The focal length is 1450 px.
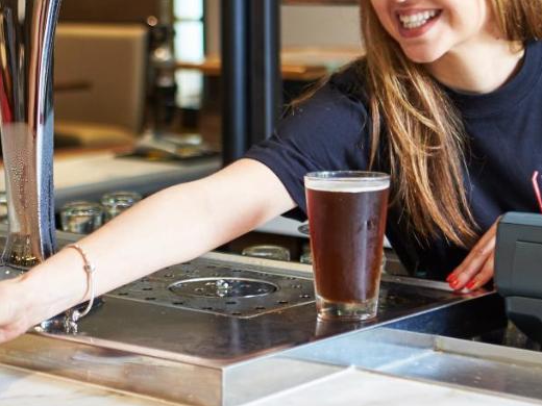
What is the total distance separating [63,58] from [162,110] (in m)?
2.58

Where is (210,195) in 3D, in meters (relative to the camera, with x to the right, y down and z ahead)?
(-0.06, -0.01, 1.50)

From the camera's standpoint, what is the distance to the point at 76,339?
122 centimetres

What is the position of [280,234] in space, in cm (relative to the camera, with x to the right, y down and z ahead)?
(2, 5, 236)

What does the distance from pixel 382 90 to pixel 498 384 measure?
2.07ft

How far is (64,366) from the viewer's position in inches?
48.0

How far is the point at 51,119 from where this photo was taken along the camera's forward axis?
133 centimetres

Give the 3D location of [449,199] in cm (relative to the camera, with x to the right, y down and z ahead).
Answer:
(21, 0, 171)

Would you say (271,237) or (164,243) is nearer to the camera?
(164,243)

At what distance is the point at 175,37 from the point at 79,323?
8443mm

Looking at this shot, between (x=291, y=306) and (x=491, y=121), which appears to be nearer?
(x=291, y=306)

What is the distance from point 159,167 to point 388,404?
2032 mm

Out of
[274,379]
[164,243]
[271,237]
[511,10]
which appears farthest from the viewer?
[271,237]

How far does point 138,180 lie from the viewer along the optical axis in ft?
9.67

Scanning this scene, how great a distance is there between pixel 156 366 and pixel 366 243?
0.77ft

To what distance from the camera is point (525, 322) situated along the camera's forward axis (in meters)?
1.29

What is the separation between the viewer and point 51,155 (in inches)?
52.7

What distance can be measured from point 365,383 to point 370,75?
65cm

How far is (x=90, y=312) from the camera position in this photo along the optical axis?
1.31 metres

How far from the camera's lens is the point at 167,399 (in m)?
1.15

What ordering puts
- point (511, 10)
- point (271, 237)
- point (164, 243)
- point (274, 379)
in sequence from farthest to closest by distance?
point (271, 237) → point (511, 10) → point (164, 243) → point (274, 379)

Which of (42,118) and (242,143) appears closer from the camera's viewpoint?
(42,118)

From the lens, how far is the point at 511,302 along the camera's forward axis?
128 centimetres
